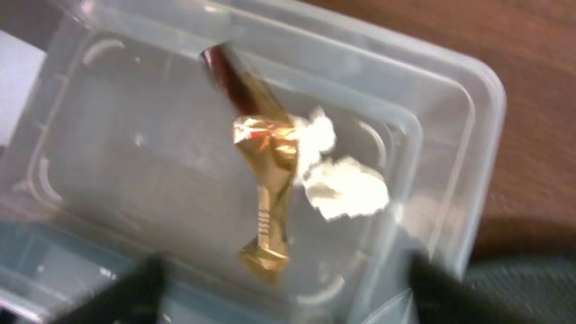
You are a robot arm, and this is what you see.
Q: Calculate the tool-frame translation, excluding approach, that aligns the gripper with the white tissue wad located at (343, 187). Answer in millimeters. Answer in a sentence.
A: In the end effector's frame, pointing the fingers straight at the white tissue wad located at (343, 187) calls for a shift of 41 millimeters to the right and 40 millimeters down.
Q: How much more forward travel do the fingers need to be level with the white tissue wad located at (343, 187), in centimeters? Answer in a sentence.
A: To be level with the white tissue wad located at (343, 187), the gripper must still advance 11.6 centimeters.
